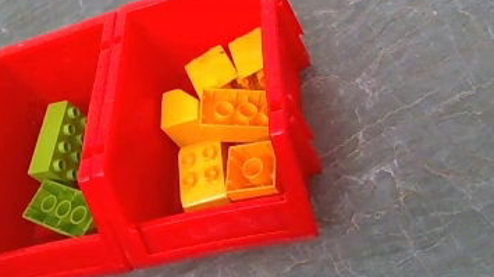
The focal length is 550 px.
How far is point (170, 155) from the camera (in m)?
0.386
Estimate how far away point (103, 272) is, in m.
0.341
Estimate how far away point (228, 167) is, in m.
0.332
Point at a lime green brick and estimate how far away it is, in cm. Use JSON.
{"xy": [57, 208], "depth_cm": 38.7}
